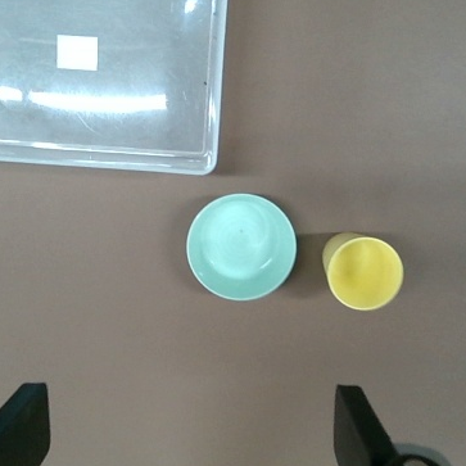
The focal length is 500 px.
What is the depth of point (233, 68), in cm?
55.3
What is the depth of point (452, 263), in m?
0.593
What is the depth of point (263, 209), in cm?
57.9
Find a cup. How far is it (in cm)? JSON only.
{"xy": [362, 271], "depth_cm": 57.2}
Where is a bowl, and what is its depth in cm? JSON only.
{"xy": [241, 247], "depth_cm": 59.1}
